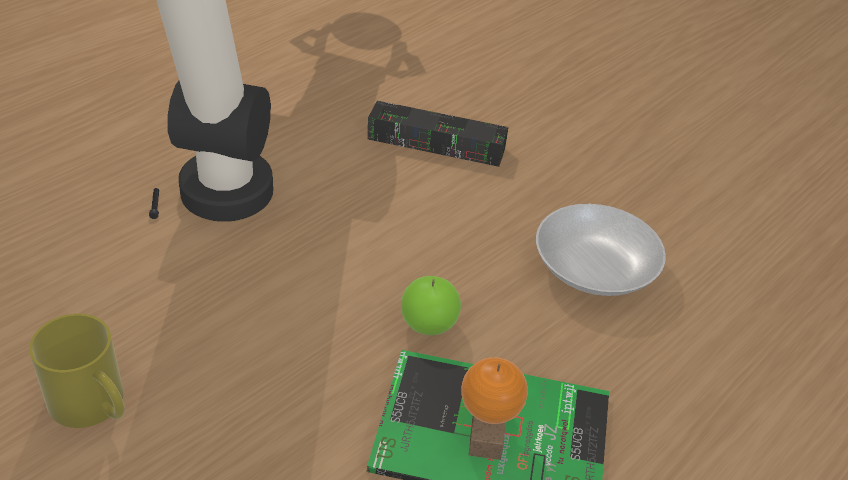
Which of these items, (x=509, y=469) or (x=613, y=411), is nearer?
(x=509, y=469)

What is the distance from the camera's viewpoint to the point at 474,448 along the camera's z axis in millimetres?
1020

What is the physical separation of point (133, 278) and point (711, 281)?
0.74 metres

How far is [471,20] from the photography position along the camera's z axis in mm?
1729

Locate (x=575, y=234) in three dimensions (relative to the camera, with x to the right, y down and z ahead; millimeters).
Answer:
(204, -7, 1305)

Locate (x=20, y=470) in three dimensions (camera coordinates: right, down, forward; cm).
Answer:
(-41.3, 23.6, 99.2)

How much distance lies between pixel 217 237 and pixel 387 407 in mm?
357

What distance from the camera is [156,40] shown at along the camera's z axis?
1611 millimetres

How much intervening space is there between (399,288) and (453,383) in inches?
6.69

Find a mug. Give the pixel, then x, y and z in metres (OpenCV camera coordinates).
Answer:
(85, 384), at (-0.347, 0.148, 0.994)

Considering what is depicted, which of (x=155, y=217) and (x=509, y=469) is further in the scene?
(x=155, y=217)

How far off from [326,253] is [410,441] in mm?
317

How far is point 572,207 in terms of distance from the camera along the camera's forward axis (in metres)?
1.30

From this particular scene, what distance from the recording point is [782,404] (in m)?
1.12

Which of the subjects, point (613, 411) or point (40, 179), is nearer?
point (613, 411)

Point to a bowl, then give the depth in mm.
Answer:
(600, 249), 1295 mm

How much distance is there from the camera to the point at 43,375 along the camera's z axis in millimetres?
984

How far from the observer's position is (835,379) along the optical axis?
3.798 ft

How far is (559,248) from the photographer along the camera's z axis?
128.5 centimetres
